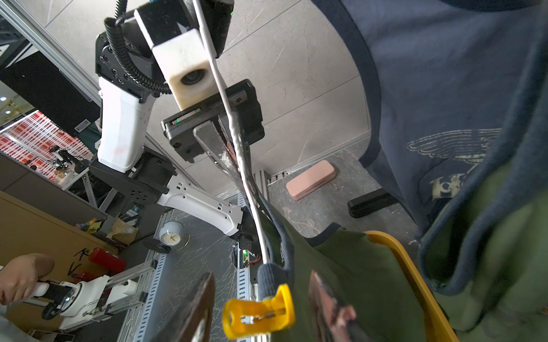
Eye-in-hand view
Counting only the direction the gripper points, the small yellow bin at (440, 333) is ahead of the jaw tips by ten centimetres.
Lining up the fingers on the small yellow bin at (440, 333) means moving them twenty-seven centimetres right and twenty-five centimetres down.
